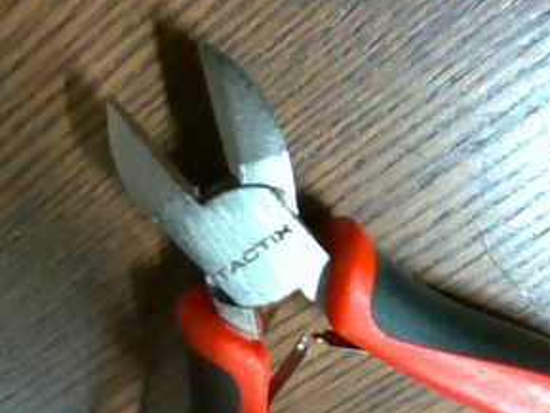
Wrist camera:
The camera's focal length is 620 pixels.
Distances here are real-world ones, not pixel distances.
The vector from the spot at pixel (257, 37) to the spot at pixel (99, 139) has a length of 2.2 cm.
The distance from the spot at pixel (412, 149) to the spot at pixel (103, 2) is 4.1 cm.
Straight-line distance, the spot at pixel (46, 141) to the spot at pixel (421, 21): 4.6 cm.
The spot at pixel (421, 21) has a depth from the camera of 7.5 cm.
The spot at pixel (46, 141) lies at roughly 7.3 cm from the camera.
Looking through the camera, the spot at pixel (99, 139) is about 7.4 cm away.
